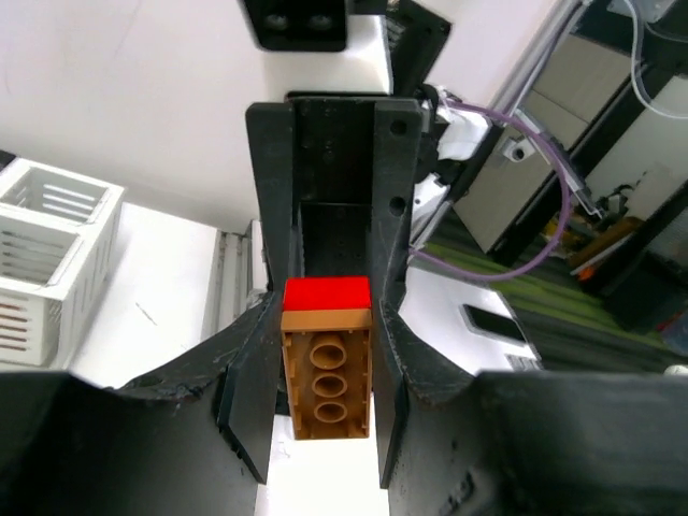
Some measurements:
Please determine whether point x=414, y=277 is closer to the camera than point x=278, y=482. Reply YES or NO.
NO

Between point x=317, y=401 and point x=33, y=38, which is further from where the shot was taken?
point x=33, y=38

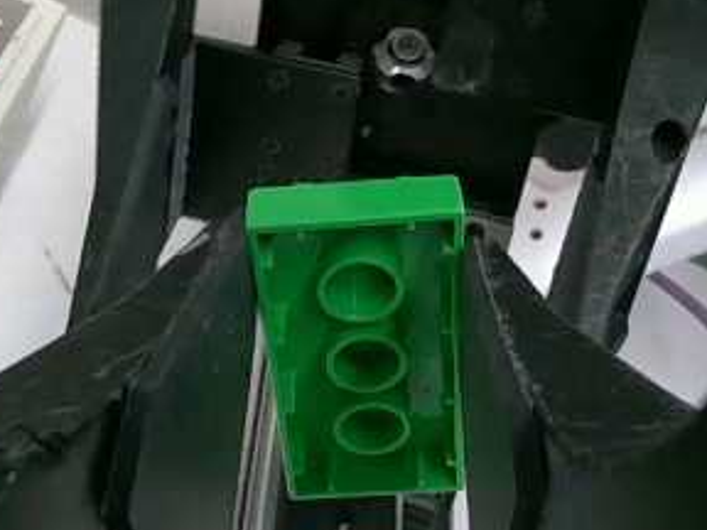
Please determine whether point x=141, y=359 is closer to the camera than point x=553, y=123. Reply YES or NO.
YES

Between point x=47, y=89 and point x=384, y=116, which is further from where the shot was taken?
point x=47, y=89

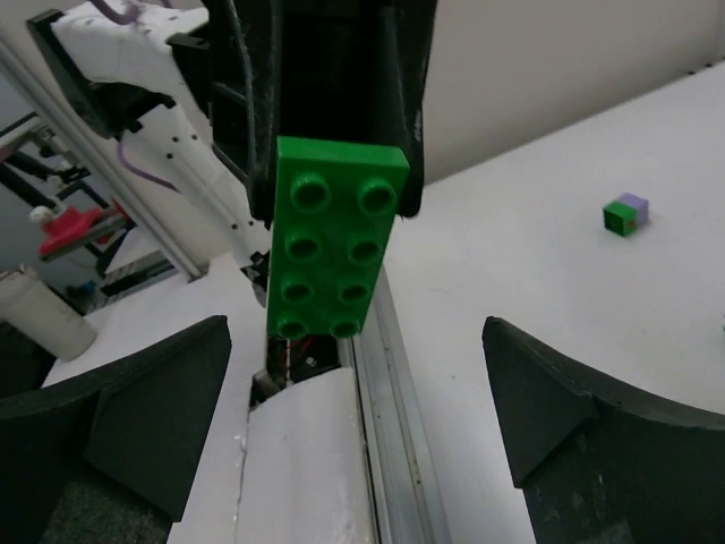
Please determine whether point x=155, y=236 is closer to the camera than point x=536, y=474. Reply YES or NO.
NO

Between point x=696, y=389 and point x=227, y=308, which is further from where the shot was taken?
point x=227, y=308

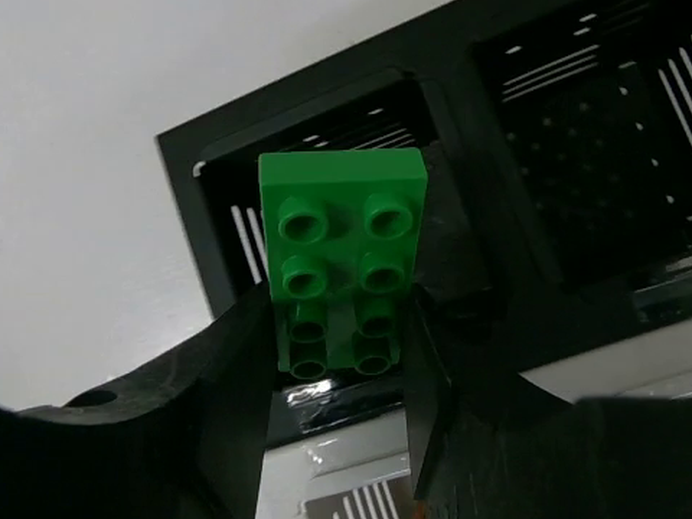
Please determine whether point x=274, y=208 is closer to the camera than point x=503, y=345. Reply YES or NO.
YES

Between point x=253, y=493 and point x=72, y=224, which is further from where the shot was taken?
point x=72, y=224

